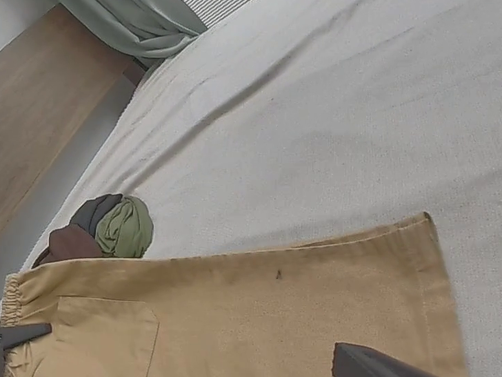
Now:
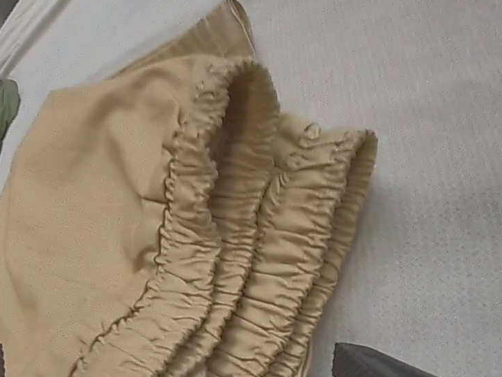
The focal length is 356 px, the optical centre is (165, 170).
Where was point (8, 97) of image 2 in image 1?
[143, 223]
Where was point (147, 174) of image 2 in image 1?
out of view
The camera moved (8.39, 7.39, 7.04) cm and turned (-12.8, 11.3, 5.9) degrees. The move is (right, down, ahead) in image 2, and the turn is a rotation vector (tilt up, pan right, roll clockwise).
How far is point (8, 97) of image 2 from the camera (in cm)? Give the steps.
In image 1: (143, 223)
Lens distortion: too large to triangulate
Depth ≈ 49.2 cm
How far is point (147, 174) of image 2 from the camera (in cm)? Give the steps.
In image 1: out of view, so can't triangulate
Depth ≈ 15.6 cm
